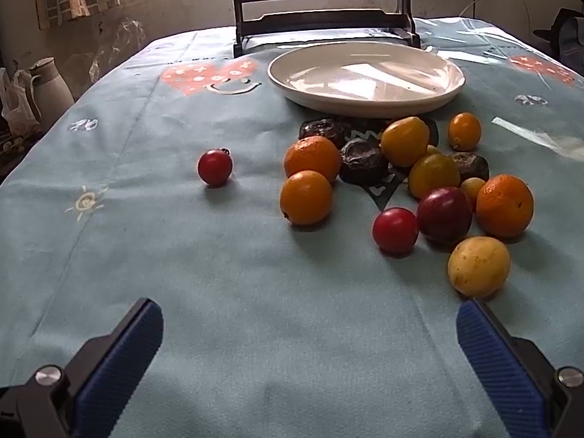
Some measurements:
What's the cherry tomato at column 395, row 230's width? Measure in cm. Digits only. 3.0
